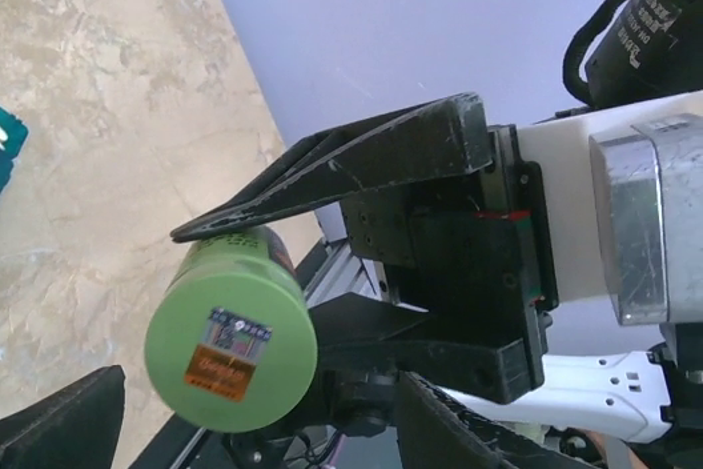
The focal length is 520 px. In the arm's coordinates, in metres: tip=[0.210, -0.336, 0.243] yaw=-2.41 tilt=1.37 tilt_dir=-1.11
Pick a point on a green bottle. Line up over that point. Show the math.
Green bottle: pixel (231, 349)
Spot straight below the gripper: (256, 380)
Error right in the picture: about -0.008 m
Error up in the picture: about 0.007 m
Picture right, in the arm's axes = (cos(yaw), sin(yaw)) = (cos(-2.41), sin(-2.41)) = (-0.744, -0.668)
Picture up, in the arm's axes = (-sin(yaw), cos(yaw)) = (0.668, -0.744)
Move = error right * picture right + error up * picture up = -0.008 * (-0.744, -0.668) + 0.007 * (0.668, -0.744) = (0.011, 0.000) m
Target = tip + move = (0.210, -0.336) + (0.011, 0.000) = (0.221, -0.336) m
Length of the move = sqrt(0.011^2 + 0.000^2) = 0.011 m
Lined up before the move (within 0.02 m)? 0.011 < 0.02, so yes
